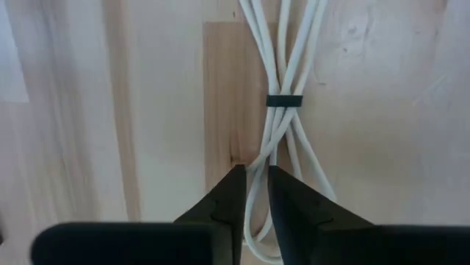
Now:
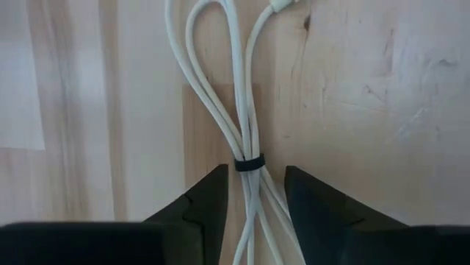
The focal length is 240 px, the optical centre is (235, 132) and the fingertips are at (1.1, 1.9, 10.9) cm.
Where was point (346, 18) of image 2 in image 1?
out of view
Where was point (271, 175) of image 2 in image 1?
[301, 124]
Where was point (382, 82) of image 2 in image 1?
[434, 19]
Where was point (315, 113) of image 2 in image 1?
[355, 58]
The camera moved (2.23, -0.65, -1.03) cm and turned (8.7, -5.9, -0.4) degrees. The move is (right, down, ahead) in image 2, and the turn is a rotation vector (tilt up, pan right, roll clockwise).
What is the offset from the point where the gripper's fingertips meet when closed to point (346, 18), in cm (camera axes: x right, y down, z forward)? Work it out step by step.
In image 1: out of view, so can't triangulate
Depth ≈ 9.2 cm
Right of the camera = (x − centre x) × depth / focal length = (346 − 235) × 9.2 / 240 = 4.3 cm
Down from the camera = (y − centre y) × depth / focal length = (18 − 132) × 9.2 / 240 = -4.4 cm
Offset = (right, down, depth) − fingertips = (4.3, -4.4, 9.2) − (1.1, 1.9, 10.9) = (3.2, -6.3, -1.7) cm
Would closing now pinch that exact spot? no
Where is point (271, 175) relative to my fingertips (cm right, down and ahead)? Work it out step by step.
In image 1: (301, 124)
Lens distortion: small
With the camera's turn undone = (301, 124) rotated by (-8.7, 5.9, 0.4) degrees = (329, 162)
Parallax in x = 329 − 271 = 58 px
Pixels from centre = 329 − 235 = 94 px
Depth = (focal length × move right − pixels from centre × move ahead) / parallax = (240 × 2.23 − 94 × (-1.03)) / 58 = (535.2 − (-96.82)) / 58 = 632.02 / 58 = 10.9 cm
Right of the camera = (x − centre x) × depth / focal length = (271 − 235) × 10.9 / 240 = 1.6 cm
Down from the camera = (y − centre y) × depth / focal length = (175 − 132) × 10.9 / 240 = 2.0 cm
Offset = (right, down, depth) − fingertips = (1.6, 2.0, 10.9) − (1.1, 1.9, 10.9) = (0.5, 0.1, 0.0) cm
Would closing now pinch that exact spot? yes
